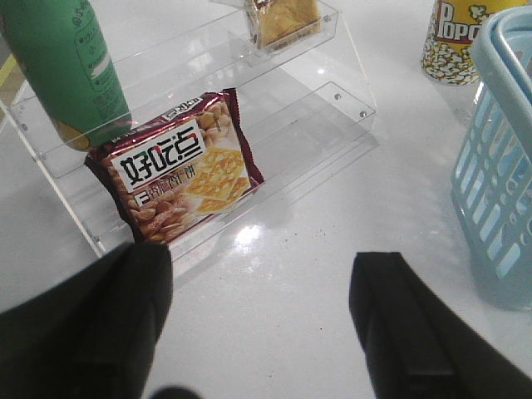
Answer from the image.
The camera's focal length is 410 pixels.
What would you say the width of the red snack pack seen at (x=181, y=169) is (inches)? Something like 5.3 inches.
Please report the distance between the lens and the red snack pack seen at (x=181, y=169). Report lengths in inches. Approximately 14.5 inches.
